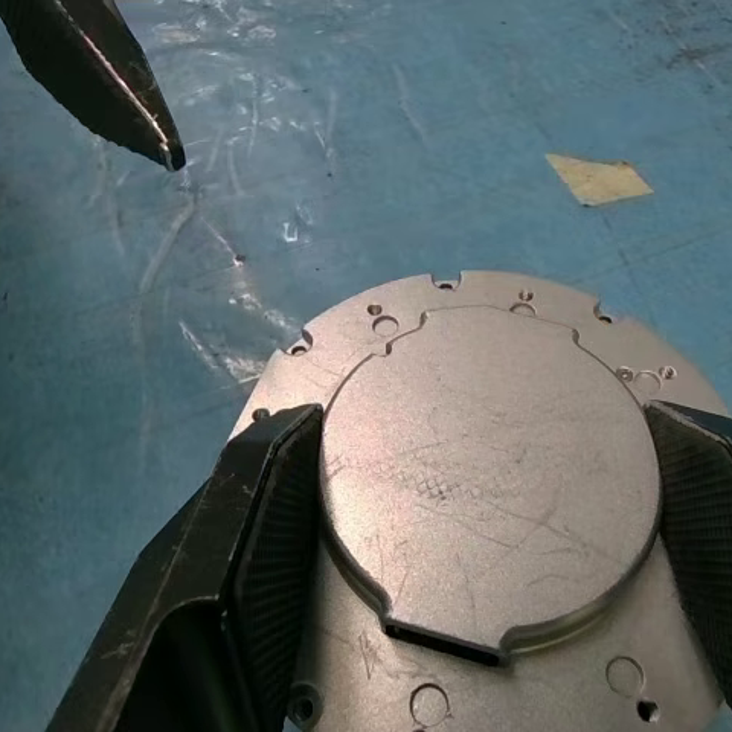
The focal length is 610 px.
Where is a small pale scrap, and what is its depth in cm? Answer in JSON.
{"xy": [597, 183], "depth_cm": 19.5}
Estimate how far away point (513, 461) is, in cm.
9.2
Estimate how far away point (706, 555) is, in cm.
7.9
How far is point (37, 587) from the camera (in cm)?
12.8
